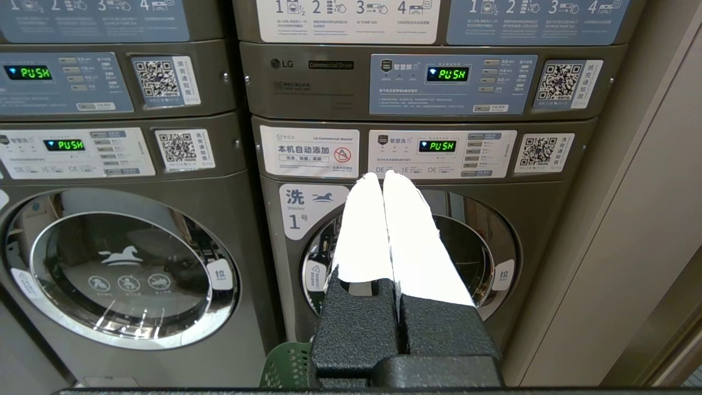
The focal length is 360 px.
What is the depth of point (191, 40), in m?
0.59
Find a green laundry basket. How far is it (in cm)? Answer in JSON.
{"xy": [283, 374], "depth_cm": 107.3}
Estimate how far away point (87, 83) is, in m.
0.61
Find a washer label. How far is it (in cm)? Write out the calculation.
Position in the image: (425, 154)
Opposite edges: (368, 154), (510, 154)
Span in pixels = 510 - 368 = 142 px
Physical span ~ 27.7 cm
Distance from the camera = focal length * physical span / span in pixels = 360 * 27.7 / 142 = 70.2 cm
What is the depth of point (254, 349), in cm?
108.0
